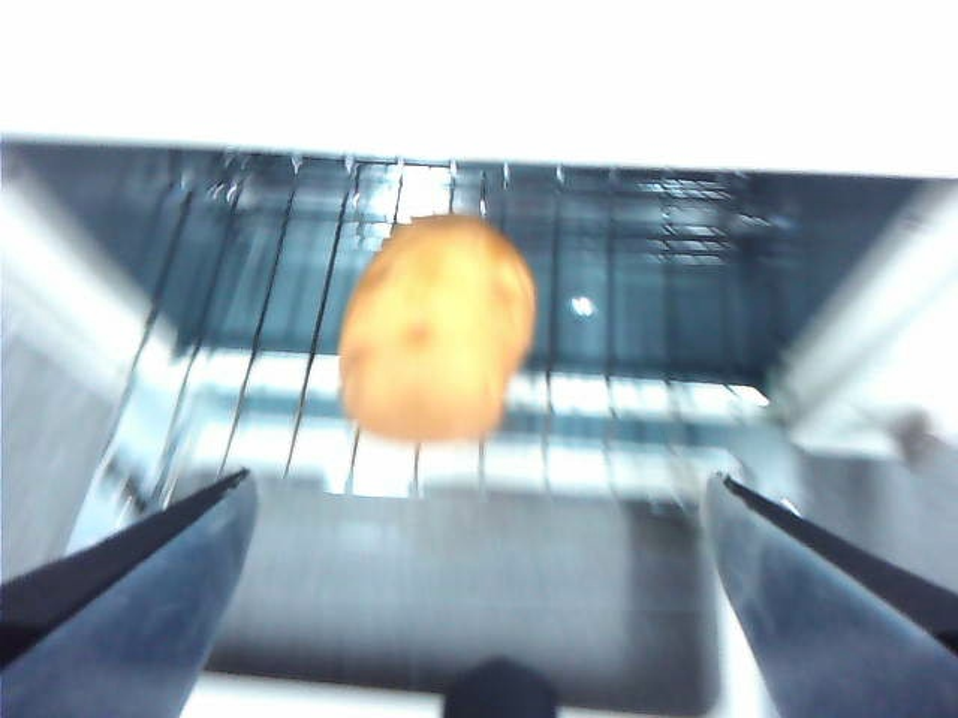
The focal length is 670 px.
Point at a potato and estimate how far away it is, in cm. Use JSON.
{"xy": [436, 328], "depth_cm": 20.5}
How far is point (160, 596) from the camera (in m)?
0.076
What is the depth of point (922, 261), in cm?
17.8
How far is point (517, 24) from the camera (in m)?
0.154
